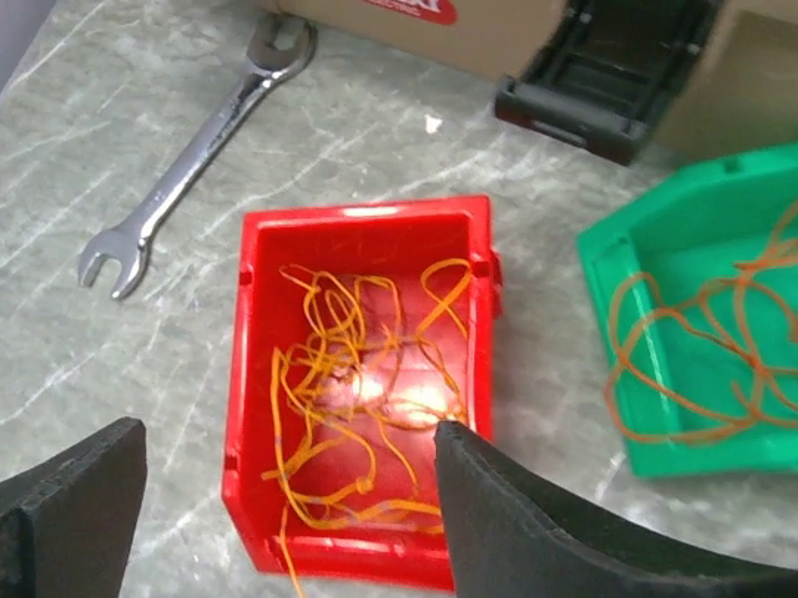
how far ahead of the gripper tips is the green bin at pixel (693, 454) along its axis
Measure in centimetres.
5.4
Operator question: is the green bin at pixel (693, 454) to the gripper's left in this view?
no
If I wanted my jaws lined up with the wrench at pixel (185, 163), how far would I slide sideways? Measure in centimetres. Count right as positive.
-7.9
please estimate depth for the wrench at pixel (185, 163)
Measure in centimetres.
42.6
